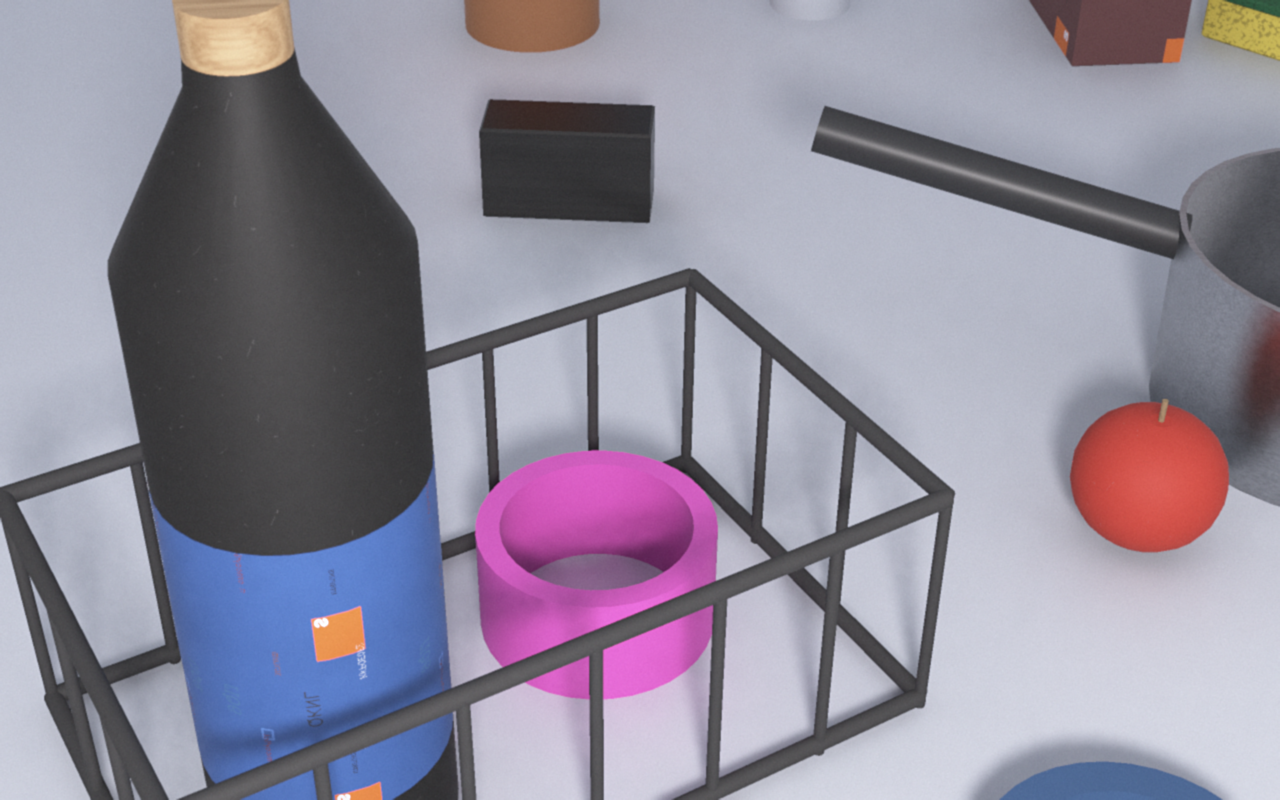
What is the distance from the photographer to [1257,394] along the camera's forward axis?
0.782m

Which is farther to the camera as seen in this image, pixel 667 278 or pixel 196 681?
pixel 667 278

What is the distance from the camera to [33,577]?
1.981 feet

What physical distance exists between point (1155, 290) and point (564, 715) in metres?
0.422

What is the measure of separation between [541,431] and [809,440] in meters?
0.123

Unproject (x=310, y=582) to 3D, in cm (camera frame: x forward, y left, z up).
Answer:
(54.5, 9.8, -5.4)

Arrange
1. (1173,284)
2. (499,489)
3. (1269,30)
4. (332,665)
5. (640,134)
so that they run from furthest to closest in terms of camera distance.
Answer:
(1269,30)
(640,134)
(1173,284)
(499,489)
(332,665)

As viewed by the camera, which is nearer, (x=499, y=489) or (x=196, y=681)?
(x=196, y=681)

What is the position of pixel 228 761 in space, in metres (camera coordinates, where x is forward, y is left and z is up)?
(0.600, 0.135, -0.118)

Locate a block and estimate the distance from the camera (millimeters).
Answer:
(567, 160), 973 millimeters

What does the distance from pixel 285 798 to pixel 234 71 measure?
0.248 m

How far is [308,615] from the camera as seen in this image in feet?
1.810

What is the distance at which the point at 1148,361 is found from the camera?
892mm

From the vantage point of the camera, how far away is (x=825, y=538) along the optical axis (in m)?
0.620

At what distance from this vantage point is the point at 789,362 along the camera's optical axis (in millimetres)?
706

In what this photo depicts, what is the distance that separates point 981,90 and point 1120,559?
1.432 feet

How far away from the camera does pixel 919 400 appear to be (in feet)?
2.837

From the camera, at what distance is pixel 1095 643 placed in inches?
28.84
